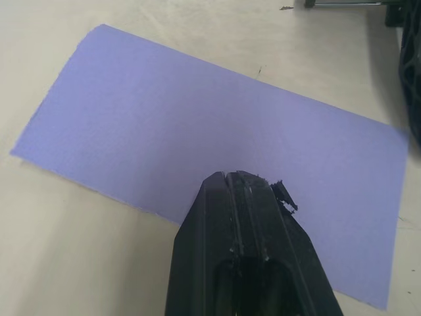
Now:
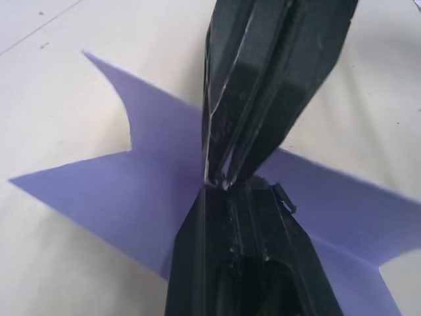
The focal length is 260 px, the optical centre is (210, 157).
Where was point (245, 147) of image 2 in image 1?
moved
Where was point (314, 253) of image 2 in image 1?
on the gripper
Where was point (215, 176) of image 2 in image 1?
on the gripper
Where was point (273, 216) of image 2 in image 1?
on the gripper
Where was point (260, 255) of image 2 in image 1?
on the gripper
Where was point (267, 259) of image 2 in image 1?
on the gripper
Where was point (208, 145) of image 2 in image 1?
moved
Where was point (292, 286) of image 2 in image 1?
on the gripper
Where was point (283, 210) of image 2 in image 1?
on the gripper
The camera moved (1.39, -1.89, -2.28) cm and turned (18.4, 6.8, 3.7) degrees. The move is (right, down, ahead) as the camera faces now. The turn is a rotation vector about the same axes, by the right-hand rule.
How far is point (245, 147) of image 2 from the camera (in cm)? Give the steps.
In image 1: it moved, so can't triangulate
Depth ≈ 6.3 cm
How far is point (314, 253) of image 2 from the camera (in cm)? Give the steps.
In image 1: it moves with the camera, so can't triangulate
Depth ≈ 6.0 cm
